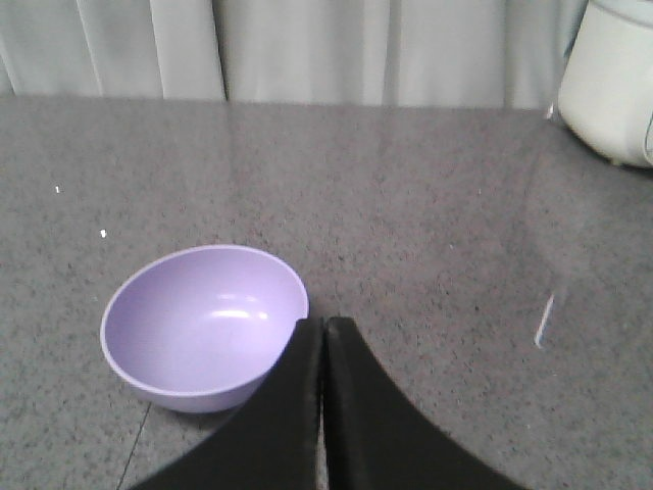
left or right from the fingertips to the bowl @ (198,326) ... left
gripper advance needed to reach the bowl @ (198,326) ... 23 centimetres
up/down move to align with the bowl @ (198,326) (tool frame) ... 13 centimetres down
